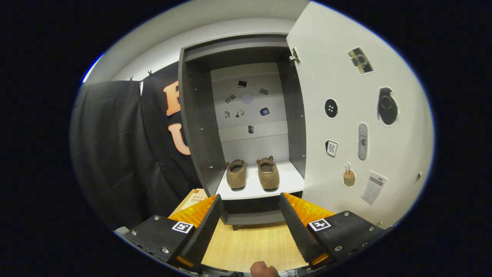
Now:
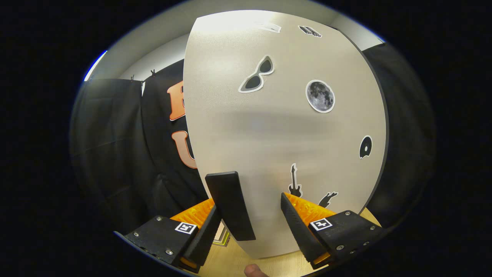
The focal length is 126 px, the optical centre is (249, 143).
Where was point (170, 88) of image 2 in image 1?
[166, 87]
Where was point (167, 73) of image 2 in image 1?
[163, 74]
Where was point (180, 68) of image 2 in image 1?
[174, 69]
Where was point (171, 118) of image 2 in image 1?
[168, 113]
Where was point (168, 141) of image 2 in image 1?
[165, 132]
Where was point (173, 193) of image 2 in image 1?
[170, 179]
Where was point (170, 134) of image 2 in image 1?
[167, 127]
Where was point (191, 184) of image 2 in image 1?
[185, 170]
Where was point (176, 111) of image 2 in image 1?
[172, 107]
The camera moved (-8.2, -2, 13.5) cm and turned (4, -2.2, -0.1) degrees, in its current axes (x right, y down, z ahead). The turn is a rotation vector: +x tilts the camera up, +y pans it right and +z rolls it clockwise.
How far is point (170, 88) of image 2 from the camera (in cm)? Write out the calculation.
Same point in image 1: (166, 87)
Lens distortion: too large to triangulate
Depth by eye ≈ 66.0 cm
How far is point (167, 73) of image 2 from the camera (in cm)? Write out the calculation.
Same point in image 1: (163, 74)
Lens distortion: too large to triangulate
Depth by eye ≈ 65.1 cm
